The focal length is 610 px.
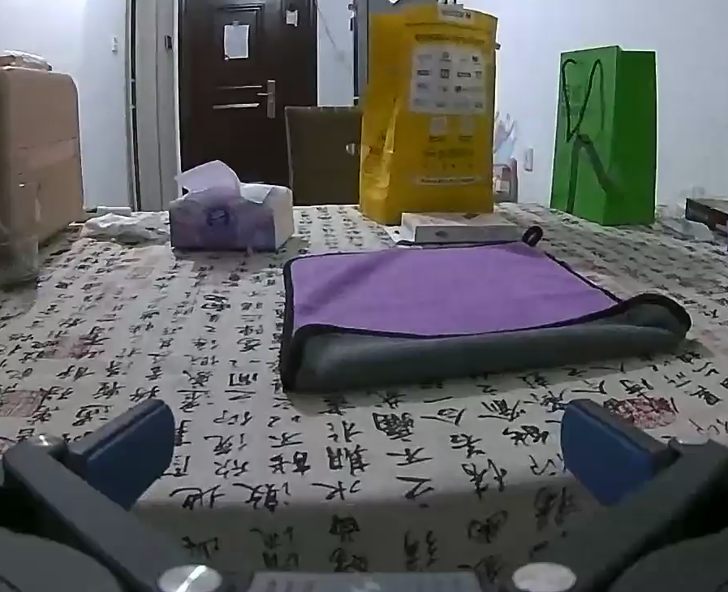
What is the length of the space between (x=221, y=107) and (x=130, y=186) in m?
1.35

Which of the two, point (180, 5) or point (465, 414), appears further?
point (180, 5)

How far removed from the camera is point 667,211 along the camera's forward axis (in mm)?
956

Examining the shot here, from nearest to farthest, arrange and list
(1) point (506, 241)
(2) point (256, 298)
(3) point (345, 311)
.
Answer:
(3) point (345, 311), (2) point (256, 298), (1) point (506, 241)

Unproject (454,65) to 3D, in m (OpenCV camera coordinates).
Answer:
(0.121, -0.308, 0.767)

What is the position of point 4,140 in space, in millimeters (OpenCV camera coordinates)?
(-400, -166, 571)

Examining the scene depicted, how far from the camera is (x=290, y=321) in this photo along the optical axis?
464 millimetres

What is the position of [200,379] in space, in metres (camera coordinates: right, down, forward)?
(-0.103, 0.054, 0.373)

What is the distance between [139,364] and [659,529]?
37.4 cm

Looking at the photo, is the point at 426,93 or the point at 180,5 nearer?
the point at 426,93

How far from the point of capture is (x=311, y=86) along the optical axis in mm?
4695

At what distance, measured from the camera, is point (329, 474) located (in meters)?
0.28

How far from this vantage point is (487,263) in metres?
0.62

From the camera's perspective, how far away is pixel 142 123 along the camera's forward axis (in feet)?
13.20

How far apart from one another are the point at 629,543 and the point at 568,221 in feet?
2.86

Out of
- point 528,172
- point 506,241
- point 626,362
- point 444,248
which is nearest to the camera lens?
point 626,362

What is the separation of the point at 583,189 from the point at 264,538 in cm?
79.4

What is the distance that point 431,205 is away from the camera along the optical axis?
2.753ft

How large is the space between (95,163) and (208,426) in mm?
3095

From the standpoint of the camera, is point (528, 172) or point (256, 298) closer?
point (256, 298)

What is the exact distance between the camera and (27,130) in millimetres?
625

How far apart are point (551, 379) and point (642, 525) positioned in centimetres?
31.4

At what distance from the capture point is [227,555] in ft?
0.83
